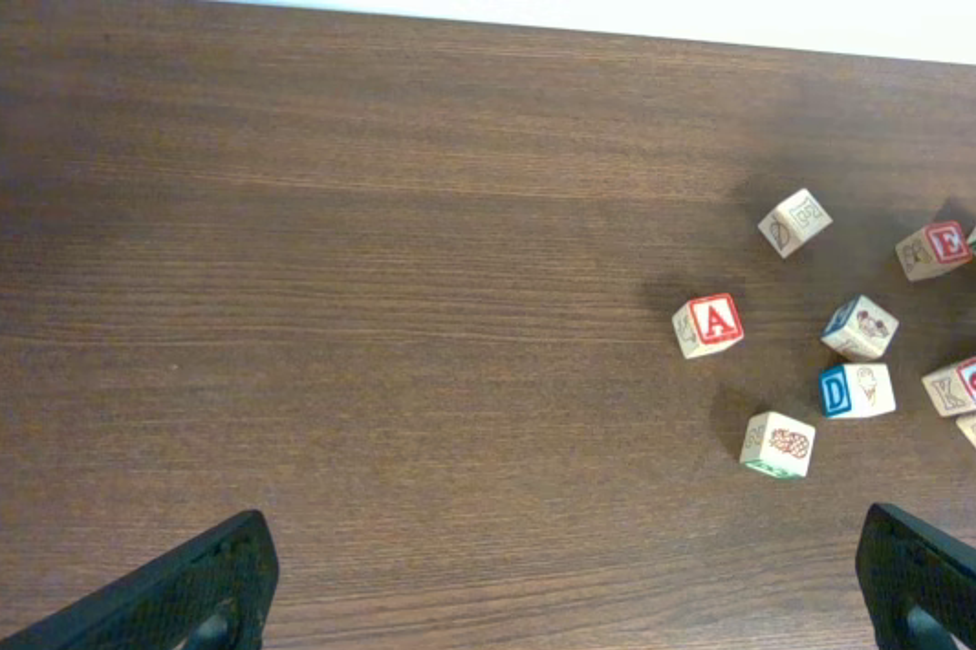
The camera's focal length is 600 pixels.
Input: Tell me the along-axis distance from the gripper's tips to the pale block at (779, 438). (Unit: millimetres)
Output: 218
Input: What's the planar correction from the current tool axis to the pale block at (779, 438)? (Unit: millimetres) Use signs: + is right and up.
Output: [124, -140]
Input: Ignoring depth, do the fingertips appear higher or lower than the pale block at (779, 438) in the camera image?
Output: lower
